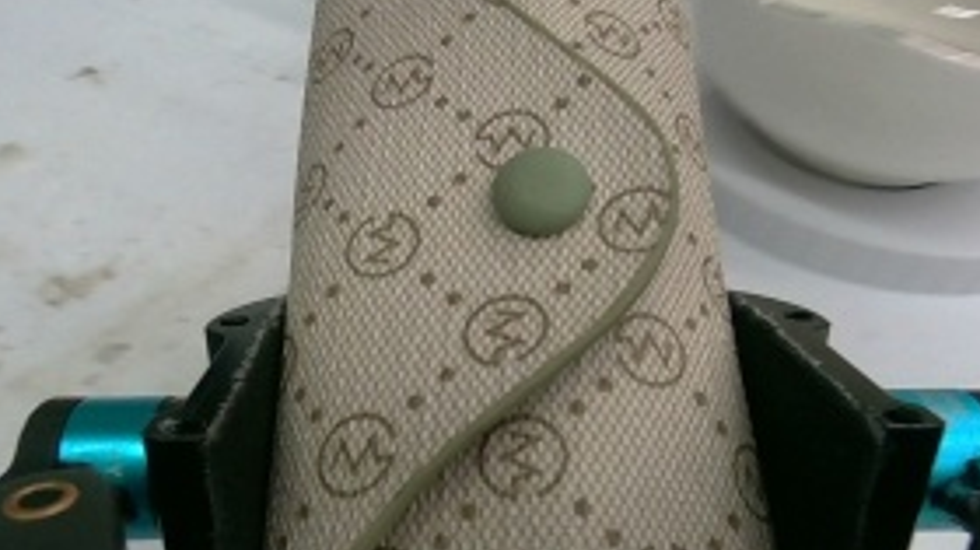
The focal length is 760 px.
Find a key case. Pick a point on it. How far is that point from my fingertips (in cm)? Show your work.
Where the fingertips would meet: at (506, 436), depth ≈ 11.2 cm
Key case: at (512, 324), depth ≈ 8.7 cm
Ahead = object depth - fingertip depth = 8.7 - 11.2 = -2.5 cm
Right of the fingertips ≈ -0.1 cm
Down from the fingertips ≈ -1.4 cm
Distance = √(ahead² + right² + down²) = √((-2.5)² + (-0.1)² + (-1.4)²) = 2.9 cm
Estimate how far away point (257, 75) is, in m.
0.288
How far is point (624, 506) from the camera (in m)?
0.082
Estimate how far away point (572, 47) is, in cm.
10.1
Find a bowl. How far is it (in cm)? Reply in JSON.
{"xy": [932, 61], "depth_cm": 17.6}
